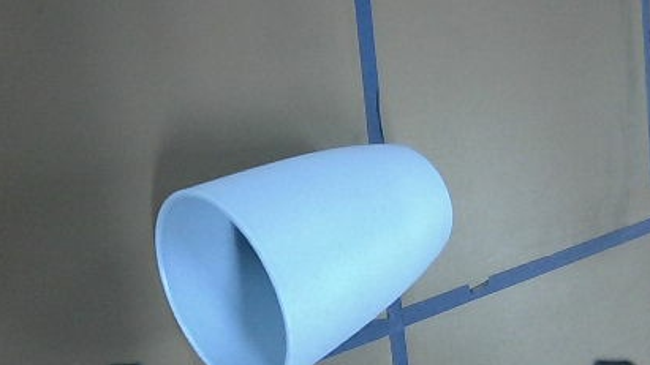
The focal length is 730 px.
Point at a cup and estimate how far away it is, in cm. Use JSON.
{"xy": [280, 255], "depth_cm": 22.0}
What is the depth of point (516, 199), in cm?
39.8
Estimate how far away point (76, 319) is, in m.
0.251
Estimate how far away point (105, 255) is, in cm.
25.7
